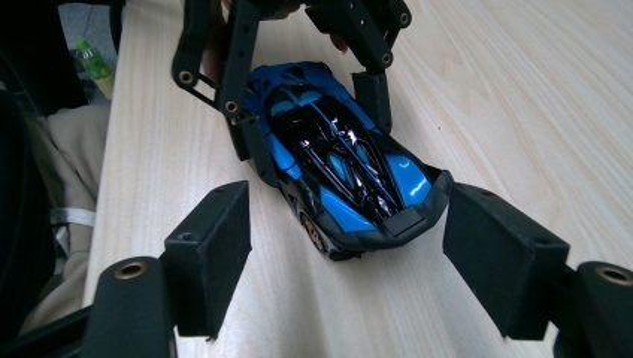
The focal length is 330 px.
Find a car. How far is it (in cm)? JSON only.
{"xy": [366, 196], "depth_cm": 14.9}
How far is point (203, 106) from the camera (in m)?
0.22
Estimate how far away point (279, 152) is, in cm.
16.8
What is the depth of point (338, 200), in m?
0.15
